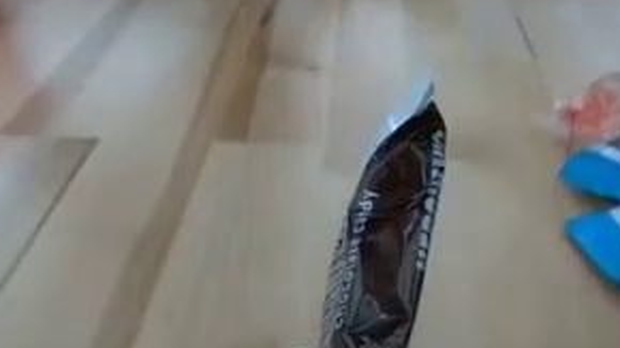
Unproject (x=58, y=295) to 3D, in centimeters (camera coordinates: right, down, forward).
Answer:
(-7.0, 3.4, 18.7)

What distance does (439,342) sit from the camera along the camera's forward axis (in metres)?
0.17

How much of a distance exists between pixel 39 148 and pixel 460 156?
158 mm

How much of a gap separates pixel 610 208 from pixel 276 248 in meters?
0.11

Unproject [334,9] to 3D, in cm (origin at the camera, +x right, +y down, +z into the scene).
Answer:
(1.3, -9.1, 40.4)

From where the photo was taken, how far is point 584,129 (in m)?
0.26

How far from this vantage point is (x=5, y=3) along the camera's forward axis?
41.9cm

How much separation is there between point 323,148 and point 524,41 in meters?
0.15

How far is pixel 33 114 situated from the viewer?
0.942 ft

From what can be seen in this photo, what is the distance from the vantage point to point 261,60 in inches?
13.30

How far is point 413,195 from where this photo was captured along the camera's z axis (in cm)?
9.7

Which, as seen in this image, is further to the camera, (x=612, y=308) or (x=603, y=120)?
(x=603, y=120)

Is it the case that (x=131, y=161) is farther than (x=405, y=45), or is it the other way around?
(x=405, y=45)

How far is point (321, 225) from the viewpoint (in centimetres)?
21.8

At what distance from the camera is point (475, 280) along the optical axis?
194mm

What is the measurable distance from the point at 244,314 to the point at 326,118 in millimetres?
120

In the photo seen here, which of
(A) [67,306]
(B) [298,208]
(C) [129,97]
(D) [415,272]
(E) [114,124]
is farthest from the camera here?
(C) [129,97]

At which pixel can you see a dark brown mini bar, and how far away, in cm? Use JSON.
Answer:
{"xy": [388, 246], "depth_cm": 9.5}
